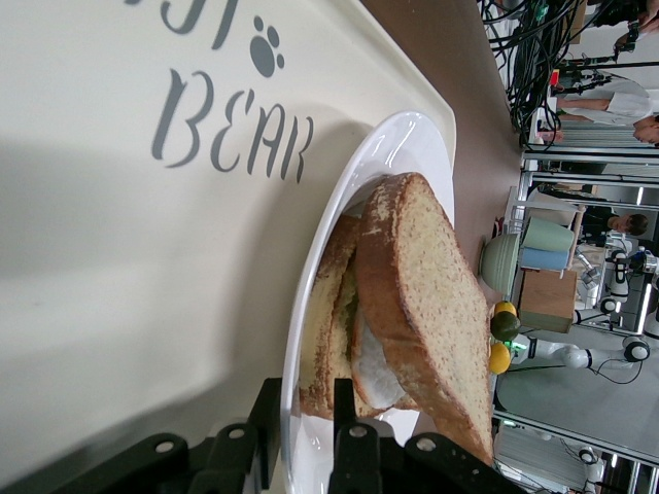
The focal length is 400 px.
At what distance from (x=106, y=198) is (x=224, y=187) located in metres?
0.042

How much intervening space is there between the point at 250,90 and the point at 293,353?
9.4 centimetres

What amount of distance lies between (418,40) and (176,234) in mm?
247

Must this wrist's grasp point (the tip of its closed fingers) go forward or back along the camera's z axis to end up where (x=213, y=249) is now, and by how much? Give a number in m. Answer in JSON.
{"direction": "back", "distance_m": 0.027}

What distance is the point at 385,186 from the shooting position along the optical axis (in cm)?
19.3

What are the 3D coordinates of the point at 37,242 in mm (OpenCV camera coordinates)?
(-66, -2, 88)

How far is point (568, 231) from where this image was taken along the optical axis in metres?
0.950

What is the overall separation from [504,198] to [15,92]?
97.3 cm

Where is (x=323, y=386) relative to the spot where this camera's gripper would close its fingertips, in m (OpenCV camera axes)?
(0.006, -0.004, 0.007)

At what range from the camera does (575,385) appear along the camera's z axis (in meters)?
2.196

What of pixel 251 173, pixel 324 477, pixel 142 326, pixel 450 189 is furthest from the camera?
pixel 450 189

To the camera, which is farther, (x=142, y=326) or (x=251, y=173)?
(x=251, y=173)

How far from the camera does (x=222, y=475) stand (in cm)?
9.1

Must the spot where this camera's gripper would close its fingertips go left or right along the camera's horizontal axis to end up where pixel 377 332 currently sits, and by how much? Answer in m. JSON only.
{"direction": "right", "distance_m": 0.030}

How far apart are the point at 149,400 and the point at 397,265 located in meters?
0.104

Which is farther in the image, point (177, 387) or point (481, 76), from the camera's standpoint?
point (481, 76)

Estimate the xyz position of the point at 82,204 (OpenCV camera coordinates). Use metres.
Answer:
(-0.061, -0.012, 0.096)

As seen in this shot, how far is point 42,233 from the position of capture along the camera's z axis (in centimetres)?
8.9

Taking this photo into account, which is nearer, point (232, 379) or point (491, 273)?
point (232, 379)

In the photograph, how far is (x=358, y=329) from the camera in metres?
0.185

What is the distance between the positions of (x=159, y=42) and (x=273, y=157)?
5.9 cm

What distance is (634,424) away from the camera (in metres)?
1.926

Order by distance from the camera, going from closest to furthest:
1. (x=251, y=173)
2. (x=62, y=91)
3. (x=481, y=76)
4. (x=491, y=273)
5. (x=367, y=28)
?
(x=62, y=91) < (x=251, y=173) < (x=367, y=28) < (x=481, y=76) < (x=491, y=273)

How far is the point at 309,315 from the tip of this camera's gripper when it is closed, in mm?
37

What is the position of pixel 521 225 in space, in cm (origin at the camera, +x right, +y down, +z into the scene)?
(46.5, -6.3, 98.0)

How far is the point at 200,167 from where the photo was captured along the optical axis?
126 mm

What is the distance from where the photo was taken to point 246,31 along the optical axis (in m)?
0.135
